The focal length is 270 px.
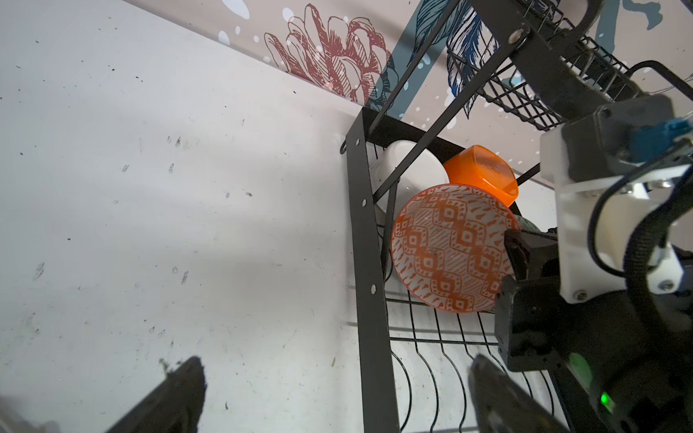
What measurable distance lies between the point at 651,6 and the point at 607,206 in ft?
1.92

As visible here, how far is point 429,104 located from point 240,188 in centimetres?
44.4

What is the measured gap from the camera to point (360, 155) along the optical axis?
0.35m

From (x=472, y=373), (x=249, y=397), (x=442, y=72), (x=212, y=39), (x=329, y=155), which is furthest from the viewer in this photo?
(x=442, y=72)

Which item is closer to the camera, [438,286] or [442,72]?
[438,286]

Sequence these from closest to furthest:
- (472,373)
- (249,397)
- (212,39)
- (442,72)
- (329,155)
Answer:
1. (472,373)
2. (249,397)
3. (329,155)
4. (212,39)
5. (442,72)

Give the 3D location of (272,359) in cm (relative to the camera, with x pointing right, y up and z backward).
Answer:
(-6.7, -12.0, -24.3)

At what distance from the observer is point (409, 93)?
55.7 centimetres

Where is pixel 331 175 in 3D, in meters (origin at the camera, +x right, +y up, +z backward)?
(-0.022, 0.055, -0.391)

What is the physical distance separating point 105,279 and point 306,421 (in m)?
0.20

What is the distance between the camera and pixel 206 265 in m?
0.26

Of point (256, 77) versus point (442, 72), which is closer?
point (256, 77)

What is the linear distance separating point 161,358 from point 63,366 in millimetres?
58

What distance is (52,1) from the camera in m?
0.32

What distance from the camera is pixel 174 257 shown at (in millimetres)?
246

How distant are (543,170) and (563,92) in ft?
0.13

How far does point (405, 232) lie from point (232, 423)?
0.22m

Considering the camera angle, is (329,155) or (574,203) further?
(329,155)

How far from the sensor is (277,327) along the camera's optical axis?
0.845 feet

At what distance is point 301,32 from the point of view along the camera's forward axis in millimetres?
461

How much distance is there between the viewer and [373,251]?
0.27 metres

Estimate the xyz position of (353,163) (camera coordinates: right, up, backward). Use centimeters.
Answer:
(0.9, 6.6, -36.2)

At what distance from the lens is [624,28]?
481 millimetres
